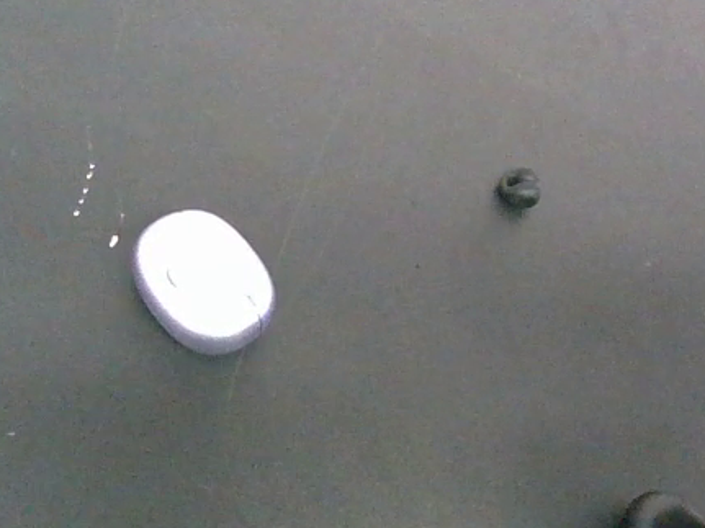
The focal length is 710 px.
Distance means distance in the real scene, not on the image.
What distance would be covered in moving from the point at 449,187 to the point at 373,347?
0.366 feet

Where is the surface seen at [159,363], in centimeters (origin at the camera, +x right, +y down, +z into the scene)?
(-7.5, 3.9, 28.3)

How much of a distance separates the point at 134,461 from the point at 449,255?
0.577 feet

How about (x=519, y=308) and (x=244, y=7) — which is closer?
(x=519, y=308)

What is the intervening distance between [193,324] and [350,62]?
20.8cm

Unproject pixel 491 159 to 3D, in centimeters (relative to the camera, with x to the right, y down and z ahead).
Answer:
(8.0, -6.0, 40.6)

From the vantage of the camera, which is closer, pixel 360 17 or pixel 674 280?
pixel 674 280

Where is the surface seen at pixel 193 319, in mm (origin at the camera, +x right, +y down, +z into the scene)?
(-60, 21, 273)

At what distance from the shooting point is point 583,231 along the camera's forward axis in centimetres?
39.5

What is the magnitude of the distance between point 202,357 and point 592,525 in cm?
17.9

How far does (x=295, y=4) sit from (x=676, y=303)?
281mm

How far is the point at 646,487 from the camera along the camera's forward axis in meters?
0.31

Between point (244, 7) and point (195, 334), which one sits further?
point (244, 7)

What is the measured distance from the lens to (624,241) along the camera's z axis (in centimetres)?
40.1

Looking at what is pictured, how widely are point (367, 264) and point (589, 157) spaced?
0.593ft

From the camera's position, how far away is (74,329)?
0.28 metres

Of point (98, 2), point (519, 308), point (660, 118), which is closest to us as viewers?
point (519, 308)

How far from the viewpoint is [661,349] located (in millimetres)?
363

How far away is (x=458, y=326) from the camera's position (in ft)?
1.09

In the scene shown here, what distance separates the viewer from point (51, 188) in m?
0.31

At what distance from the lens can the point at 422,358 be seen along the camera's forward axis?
318mm

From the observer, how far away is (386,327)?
1.057 ft

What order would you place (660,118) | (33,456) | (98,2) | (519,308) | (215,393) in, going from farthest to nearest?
(660,118) > (98,2) > (519,308) > (215,393) > (33,456)
